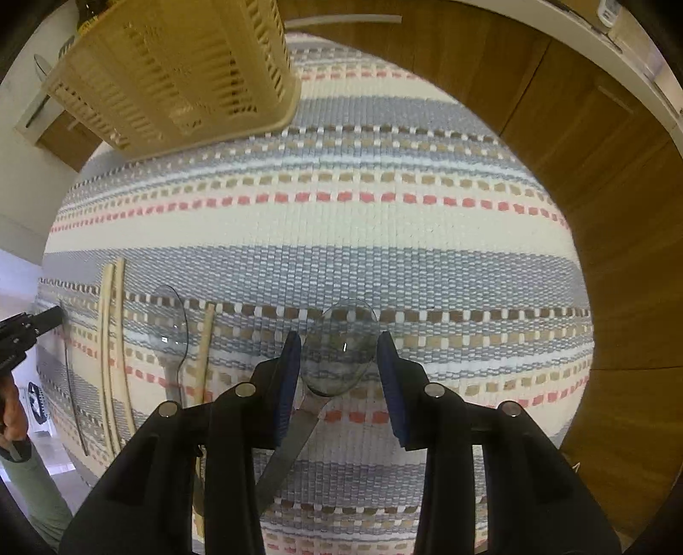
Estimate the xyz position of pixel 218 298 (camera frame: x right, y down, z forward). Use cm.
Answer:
(-7.3, 1.2, 14.5)

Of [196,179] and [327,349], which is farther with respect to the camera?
[196,179]

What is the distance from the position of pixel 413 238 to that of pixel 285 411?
0.11 metres

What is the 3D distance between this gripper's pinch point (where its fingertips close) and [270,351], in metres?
0.04

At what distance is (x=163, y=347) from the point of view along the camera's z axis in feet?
0.47

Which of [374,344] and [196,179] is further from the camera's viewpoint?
[196,179]

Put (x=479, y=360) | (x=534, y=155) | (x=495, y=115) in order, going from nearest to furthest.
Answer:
(x=479, y=360) < (x=495, y=115) < (x=534, y=155)

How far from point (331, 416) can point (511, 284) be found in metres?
0.13

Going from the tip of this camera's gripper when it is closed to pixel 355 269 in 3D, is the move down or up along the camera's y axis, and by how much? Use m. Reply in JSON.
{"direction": "up", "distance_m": 0.041}

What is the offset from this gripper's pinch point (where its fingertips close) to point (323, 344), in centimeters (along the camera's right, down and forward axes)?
(-1.0, -0.1, 0.7)

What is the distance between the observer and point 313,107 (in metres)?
0.17

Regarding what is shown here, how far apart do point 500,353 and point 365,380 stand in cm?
8.0

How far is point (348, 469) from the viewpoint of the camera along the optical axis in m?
0.12

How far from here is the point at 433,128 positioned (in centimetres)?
15.7

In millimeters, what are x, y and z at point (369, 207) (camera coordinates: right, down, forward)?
(17, -41, 149)

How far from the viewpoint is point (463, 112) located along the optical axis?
6.27 inches

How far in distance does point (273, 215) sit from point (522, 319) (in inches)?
6.49

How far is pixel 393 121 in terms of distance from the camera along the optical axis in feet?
0.53

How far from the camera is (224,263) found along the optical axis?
15.0cm

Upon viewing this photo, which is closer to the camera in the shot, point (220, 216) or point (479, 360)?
point (479, 360)

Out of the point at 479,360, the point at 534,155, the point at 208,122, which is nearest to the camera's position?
the point at 479,360

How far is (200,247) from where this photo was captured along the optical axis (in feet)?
0.50

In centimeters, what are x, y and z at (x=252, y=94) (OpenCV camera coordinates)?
(-5.6, -11.7, 13.1)

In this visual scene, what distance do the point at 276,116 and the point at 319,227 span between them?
0.299 feet

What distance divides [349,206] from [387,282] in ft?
0.16

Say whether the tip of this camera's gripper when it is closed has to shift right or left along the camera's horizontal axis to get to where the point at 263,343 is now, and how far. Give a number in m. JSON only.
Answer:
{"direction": "left", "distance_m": 0.044}

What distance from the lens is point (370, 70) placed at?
6.84 inches
